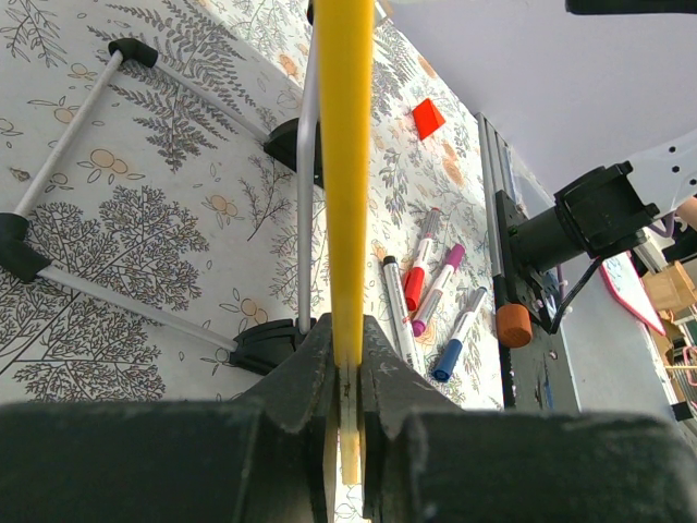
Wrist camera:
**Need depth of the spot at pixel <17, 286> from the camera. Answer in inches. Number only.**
6.5

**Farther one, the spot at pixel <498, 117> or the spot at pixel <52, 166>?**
spot at pixel <498, 117>

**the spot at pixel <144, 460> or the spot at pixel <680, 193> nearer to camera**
spot at pixel <144, 460>

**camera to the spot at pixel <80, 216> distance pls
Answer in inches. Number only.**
7.7

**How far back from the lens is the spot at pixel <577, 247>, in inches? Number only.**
19.6

